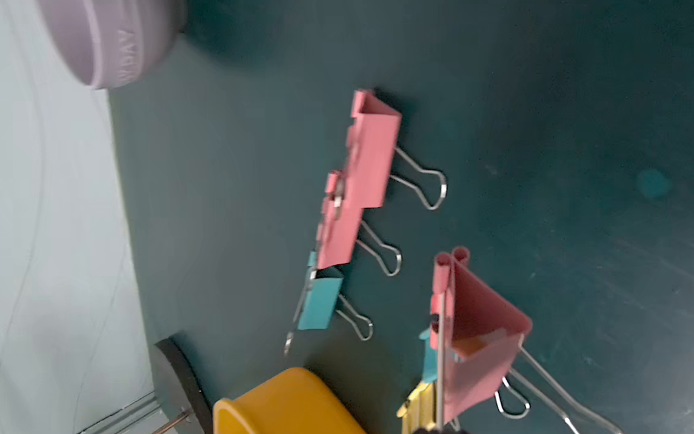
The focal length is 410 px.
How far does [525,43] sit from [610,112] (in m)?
0.038

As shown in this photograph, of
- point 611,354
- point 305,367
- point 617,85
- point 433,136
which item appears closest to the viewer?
point 617,85

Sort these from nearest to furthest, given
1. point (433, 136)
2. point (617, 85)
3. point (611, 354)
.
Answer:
point (617, 85), point (611, 354), point (433, 136)

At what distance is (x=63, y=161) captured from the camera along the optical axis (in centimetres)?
56.3

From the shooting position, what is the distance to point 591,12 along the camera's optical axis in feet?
0.393

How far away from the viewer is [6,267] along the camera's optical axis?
611mm

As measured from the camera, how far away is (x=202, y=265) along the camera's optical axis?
458 millimetres

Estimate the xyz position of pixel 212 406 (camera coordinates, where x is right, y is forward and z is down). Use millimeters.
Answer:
(-179, 612, 247)

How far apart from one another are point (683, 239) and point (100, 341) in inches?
33.72

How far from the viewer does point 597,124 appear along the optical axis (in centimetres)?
12.7

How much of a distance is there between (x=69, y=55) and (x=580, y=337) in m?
0.376

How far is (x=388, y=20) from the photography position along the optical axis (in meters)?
0.184

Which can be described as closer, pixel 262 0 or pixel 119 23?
pixel 262 0

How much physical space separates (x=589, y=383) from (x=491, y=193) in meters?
0.086

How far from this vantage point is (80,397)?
833mm

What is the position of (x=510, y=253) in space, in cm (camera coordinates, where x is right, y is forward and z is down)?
(7.2, 16.8, 1.5)

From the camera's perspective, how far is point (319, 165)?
255mm

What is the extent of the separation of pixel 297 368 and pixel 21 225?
0.439m

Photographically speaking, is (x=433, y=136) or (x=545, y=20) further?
(x=433, y=136)

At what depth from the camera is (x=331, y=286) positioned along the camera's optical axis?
0.894 feet

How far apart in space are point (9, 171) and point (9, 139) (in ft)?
0.128

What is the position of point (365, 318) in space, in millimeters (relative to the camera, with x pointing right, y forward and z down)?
(14, 263, 61)

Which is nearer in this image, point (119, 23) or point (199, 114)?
point (119, 23)
